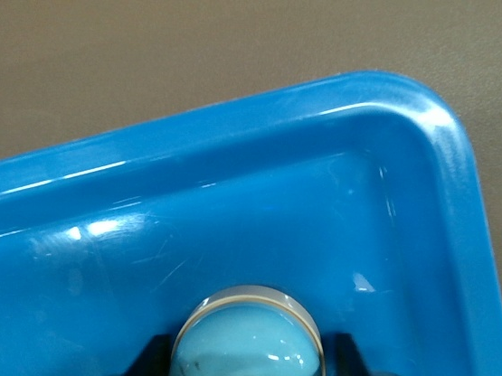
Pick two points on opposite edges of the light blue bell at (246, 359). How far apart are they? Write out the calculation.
Real span ≈ 6.0 cm
Opposite edges: (171, 359), (324, 359)
Apparent span = 324 - 171 = 153 px
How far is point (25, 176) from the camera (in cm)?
11.9
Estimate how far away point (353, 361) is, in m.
0.127
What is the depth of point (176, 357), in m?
0.134
